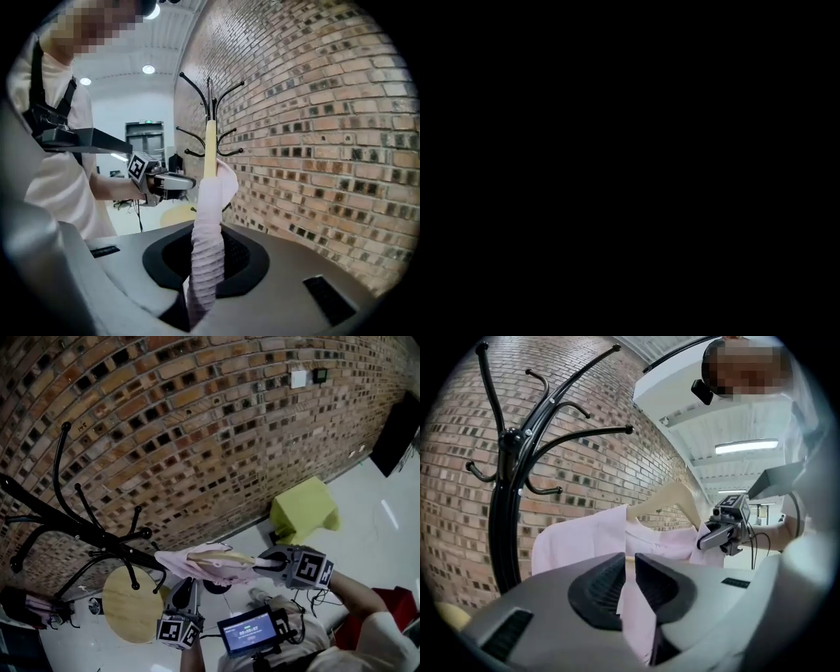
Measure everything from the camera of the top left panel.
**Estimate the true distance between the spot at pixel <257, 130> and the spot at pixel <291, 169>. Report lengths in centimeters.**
Roughly 33.2 centimeters.

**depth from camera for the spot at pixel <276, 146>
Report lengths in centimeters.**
Roughly 52.1 centimeters.

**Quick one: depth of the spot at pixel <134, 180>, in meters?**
Roughly 0.251 meters.

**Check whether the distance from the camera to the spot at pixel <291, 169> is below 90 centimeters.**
Yes.

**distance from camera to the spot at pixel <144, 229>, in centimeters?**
Roughly 163.1 centimeters.

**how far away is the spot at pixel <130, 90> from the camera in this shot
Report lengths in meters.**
Roughly 2.871 meters.

